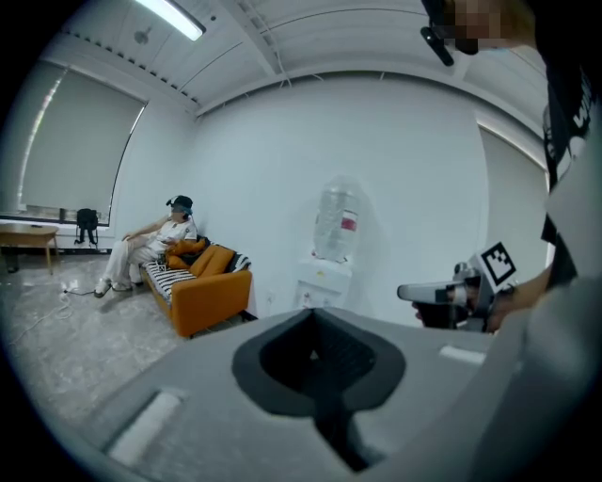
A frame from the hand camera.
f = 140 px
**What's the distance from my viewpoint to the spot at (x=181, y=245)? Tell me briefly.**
109.3 centimetres.

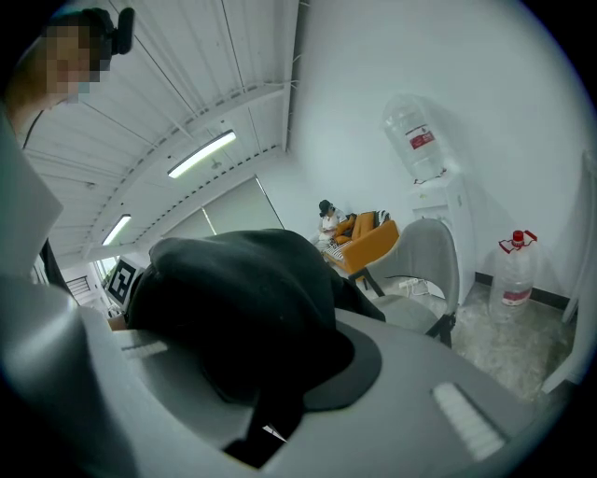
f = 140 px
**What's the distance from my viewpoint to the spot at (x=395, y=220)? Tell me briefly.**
132.1 centimetres.

